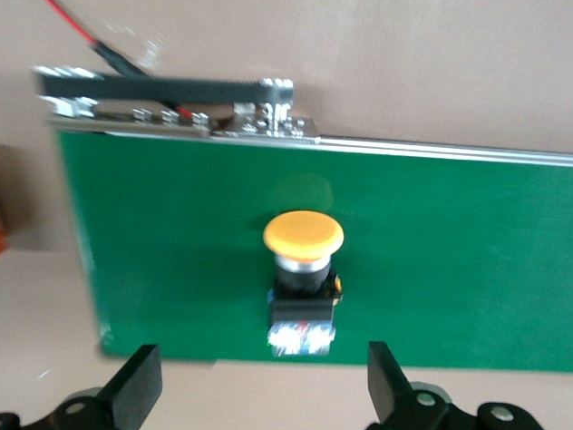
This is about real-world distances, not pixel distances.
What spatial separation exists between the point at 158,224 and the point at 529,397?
406mm

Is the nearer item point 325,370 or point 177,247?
point 177,247

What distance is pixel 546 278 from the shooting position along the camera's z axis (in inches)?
8.24

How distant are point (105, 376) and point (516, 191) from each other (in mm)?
374

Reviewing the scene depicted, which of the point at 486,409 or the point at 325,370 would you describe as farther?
the point at 325,370

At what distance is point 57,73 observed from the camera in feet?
0.53

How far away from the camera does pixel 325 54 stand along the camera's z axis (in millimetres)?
220

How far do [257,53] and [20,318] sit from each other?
0.30m

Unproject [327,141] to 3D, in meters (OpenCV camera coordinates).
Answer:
(0.021, -0.038, 0.179)

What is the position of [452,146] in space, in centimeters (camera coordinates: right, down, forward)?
(11.6, -4.8, 24.4)

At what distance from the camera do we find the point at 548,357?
0.769ft

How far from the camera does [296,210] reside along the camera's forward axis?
0.19m

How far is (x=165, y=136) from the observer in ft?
0.56

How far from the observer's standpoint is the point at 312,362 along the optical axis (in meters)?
0.23

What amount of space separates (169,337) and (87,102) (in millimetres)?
146

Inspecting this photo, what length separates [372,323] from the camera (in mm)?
221

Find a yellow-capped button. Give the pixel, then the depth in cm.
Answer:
[303,273], 18.3 cm

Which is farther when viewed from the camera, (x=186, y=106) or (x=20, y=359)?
(x=20, y=359)
